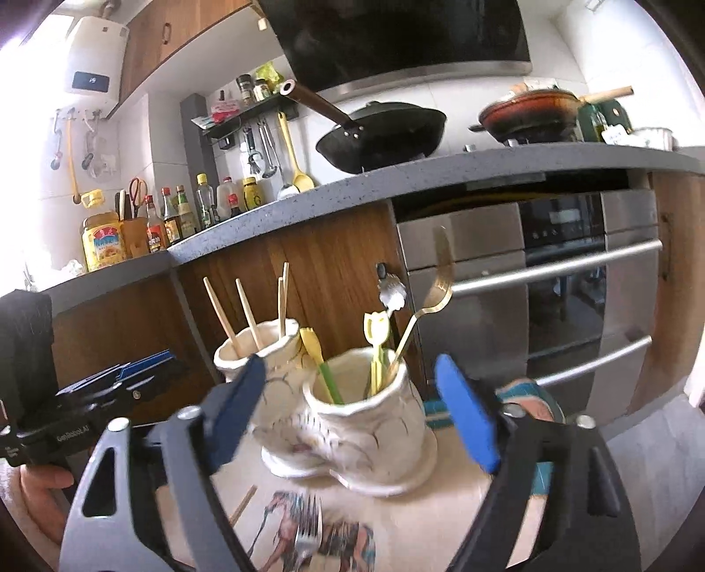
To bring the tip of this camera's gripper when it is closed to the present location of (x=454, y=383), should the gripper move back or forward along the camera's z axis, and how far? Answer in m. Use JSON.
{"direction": "back", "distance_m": 0.036}

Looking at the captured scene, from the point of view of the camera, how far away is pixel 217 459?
6.4 cm

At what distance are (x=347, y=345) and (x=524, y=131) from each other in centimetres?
66.5

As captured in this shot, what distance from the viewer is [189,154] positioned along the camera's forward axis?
922mm

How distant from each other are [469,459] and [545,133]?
0.72 meters

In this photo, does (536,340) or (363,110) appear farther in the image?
(363,110)

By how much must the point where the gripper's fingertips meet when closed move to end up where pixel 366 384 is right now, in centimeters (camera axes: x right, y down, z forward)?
(1.4, 4.6, 9.5)

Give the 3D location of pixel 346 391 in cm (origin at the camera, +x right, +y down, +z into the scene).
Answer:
(-0.2, 9.0, 22.5)

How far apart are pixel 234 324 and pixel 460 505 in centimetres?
49.9

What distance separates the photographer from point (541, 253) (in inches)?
14.14

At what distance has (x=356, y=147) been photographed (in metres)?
0.56

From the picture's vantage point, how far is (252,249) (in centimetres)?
45.9

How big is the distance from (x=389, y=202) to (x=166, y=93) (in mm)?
1167

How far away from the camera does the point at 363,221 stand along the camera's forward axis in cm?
40.8

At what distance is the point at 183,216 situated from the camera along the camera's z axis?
2.644 ft

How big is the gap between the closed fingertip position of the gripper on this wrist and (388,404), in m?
0.06

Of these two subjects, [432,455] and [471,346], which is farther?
[471,346]

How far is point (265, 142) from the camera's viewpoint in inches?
35.10

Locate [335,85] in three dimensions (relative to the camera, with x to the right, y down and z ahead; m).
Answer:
(-0.048, -0.720, 0.760)

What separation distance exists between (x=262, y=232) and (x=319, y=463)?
0.34m

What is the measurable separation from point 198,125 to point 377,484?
1222 mm

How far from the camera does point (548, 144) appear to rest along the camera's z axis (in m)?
0.28

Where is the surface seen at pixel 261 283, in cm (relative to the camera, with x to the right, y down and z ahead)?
(-15.8, -1.0, 47.6)

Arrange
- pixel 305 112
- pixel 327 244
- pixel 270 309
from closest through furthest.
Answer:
pixel 327 244
pixel 270 309
pixel 305 112

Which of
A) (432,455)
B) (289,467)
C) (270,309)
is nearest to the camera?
(432,455)

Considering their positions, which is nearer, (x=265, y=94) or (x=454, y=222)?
(x=454, y=222)

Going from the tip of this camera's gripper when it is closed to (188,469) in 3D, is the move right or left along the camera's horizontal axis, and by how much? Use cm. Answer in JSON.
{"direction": "left", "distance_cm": 4.3}
